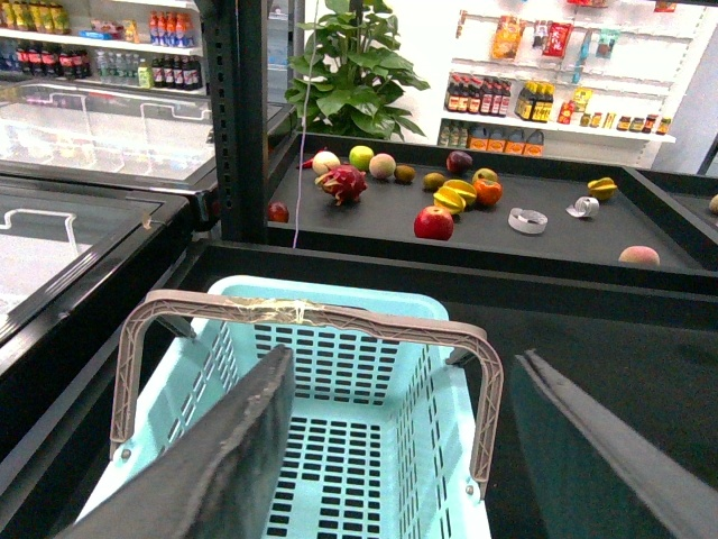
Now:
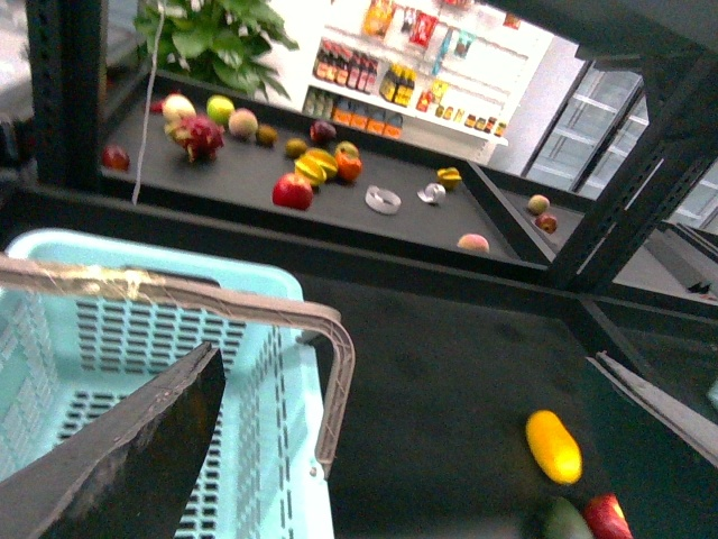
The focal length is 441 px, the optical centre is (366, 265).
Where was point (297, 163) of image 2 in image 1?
[436, 194]
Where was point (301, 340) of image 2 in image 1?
[450, 362]
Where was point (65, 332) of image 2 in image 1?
[247, 360]
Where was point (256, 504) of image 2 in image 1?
[416, 523]
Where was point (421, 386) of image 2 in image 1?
hidden
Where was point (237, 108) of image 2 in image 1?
[376, 152]
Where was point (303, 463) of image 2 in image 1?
[459, 481]
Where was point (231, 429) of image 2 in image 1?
[389, 451]
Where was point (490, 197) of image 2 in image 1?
[657, 203]
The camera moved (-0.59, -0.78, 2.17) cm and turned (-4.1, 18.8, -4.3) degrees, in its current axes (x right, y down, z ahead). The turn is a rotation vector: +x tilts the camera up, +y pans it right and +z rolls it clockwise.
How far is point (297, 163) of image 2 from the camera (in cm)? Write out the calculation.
Match in image 1: (436, 194)
Lens distortion: small
Without the rotation = (436, 194) rotated by (4.1, -18.8, 4.3) degrees = (296, 161)
Parallax in y = 161 − 163 = -2 px, too small to triangulate
Estimated depth ≈ 126.3 cm
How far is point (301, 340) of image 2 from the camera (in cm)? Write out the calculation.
Match in image 1: (450, 362)
Lens distortion: small
Without the rotation = (450, 362) rotated by (4.1, -18.8, 4.3) degrees = (298, 329)
Parallax in y = 329 − 340 = -11 px
Pixels from centre = 329 − 265 = 64 px
Depth = (focal length × move down − pixels from centre × move ahead) / parallax = (441 × (-0.78) − 64 × 2.17) / (-11) = (-343.98 − 138.88) / (-11) = -482.86 / (-11) = 43.9 cm
